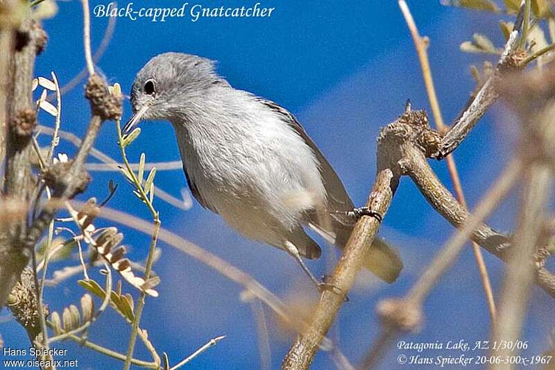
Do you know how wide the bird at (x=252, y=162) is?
About 3.3 cm.
